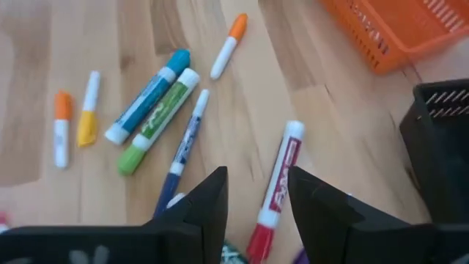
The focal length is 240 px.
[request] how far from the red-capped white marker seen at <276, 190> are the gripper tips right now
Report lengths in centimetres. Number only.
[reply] 9.6
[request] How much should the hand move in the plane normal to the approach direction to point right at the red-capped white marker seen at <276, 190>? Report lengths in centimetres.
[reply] 2.4 to the right and 5.9 down
